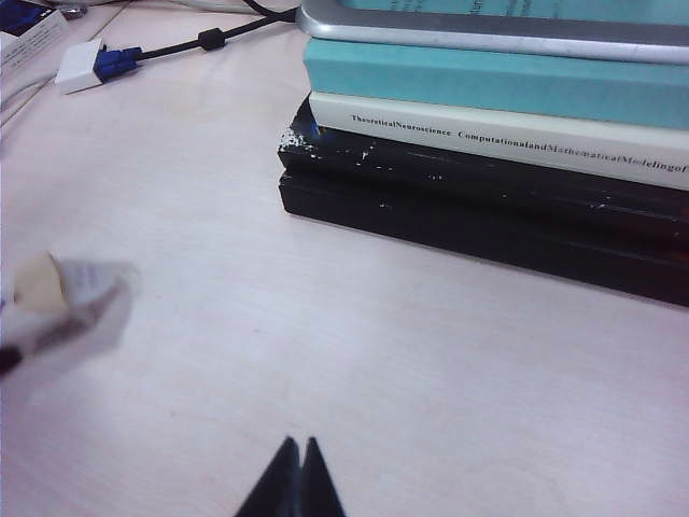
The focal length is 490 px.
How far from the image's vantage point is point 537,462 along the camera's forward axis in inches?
8.85

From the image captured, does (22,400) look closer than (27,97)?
Yes

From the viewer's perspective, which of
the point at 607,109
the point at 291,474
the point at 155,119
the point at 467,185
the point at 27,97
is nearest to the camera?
the point at 291,474

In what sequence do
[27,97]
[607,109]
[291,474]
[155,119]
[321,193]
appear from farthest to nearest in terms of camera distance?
[27,97], [155,119], [321,193], [607,109], [291,474]

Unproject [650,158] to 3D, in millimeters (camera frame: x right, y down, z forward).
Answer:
(141, -46, 232)

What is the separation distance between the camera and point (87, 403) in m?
0.28

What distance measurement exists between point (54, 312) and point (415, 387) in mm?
220

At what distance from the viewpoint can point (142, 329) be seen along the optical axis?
307 mm

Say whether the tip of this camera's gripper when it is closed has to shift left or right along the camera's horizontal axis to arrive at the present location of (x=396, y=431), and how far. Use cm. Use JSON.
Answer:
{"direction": "right", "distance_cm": 3.2}

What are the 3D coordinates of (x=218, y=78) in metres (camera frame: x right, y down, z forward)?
(-0.122, -0.165, 0.453)

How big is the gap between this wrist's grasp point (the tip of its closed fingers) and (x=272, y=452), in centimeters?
16.8

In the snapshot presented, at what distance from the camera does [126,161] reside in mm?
406

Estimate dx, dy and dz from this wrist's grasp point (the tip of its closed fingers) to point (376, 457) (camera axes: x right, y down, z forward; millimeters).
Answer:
(21, 60, 143)

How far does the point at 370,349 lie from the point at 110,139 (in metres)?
0.31

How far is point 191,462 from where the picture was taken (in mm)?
253

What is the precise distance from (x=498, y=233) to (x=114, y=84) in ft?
1.33

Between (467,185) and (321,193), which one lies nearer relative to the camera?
(467,185)

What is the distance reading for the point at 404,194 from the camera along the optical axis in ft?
0.95

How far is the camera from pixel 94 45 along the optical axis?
0.49 m

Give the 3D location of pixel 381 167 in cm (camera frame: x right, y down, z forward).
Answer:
(1.8, -5.2, 28.5)

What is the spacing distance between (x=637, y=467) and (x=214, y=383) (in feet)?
0.70

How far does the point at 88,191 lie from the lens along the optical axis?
1.288 feet

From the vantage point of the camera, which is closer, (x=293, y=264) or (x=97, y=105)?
(x=293, y=264)

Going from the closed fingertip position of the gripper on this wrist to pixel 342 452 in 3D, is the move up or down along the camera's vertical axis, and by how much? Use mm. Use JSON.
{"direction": "down", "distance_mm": 60}

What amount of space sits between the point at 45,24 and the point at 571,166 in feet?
1.86

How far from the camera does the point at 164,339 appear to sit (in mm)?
299

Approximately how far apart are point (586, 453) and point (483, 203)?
0.13m
